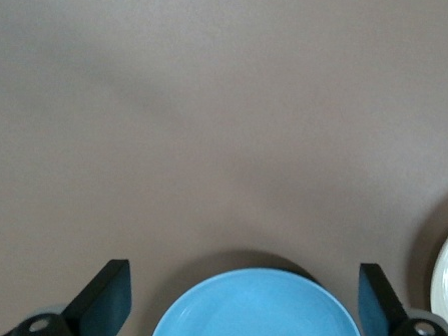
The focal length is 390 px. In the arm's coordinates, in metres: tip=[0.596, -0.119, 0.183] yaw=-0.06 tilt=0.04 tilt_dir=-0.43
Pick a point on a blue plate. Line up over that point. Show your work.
Blue plate: at (258, 331)
Spot straight below the gripper: (250, 182)
Offset right in the image ≈ 0.003 m
Offset up in the image ≈ -0.141 m
Image right, in the arm's axes = (cos(yaw), sin(yaw)) = (cos(-0.06), sin(-0.06)) = (0.998, -0.060)
Image up, in the arm's axes = (-sin(yaw), cos(yaw)) = (0.060, 0.998)
Move = offset right × image right + offset up × image up = 0.003 × (0.998, -0.060) + (-0.141) × (0.060, 0.998) = (-0.005, -0.141) m
New position = tip + move = (0.596, -0.119) + (-0.005, -0.141) = (0.591, -0.260) m
Distance to move = √((-0.005)² + (-0.141)²) = 0.141 m
Lined up before moving (within 0.02 m)? 0.141 ≥ 0.02, so no
